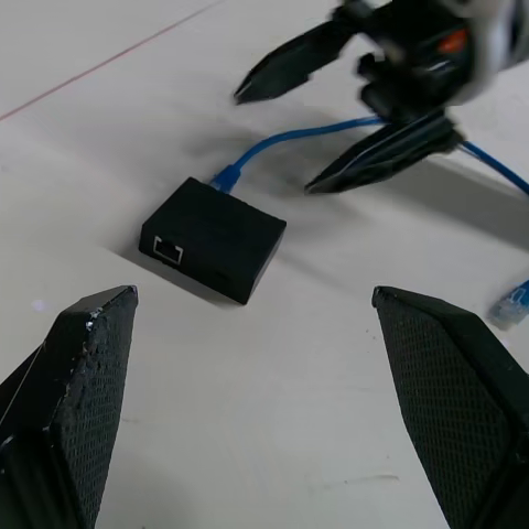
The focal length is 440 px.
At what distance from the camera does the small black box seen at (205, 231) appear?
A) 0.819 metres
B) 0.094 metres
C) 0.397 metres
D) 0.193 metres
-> D)
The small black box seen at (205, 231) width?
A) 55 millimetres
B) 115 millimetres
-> A)
